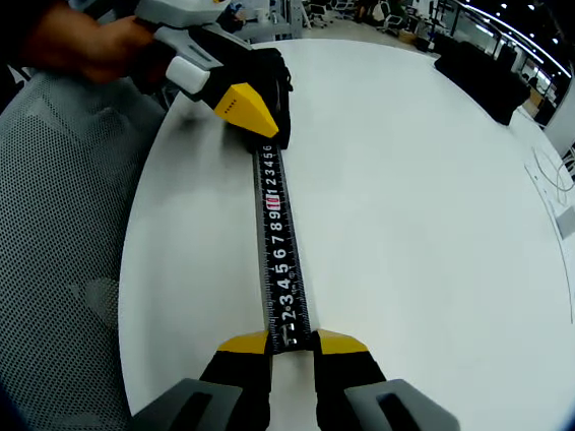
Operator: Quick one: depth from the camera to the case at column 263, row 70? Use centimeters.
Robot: About 14.0 cm.
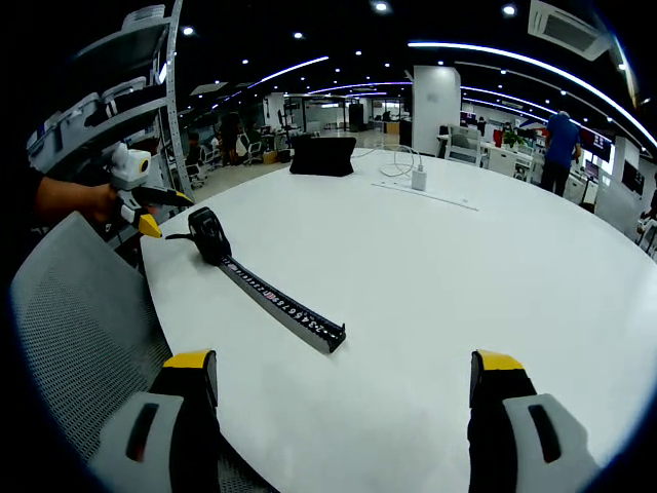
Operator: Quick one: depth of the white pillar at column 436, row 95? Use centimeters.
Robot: About 404.1 cm.
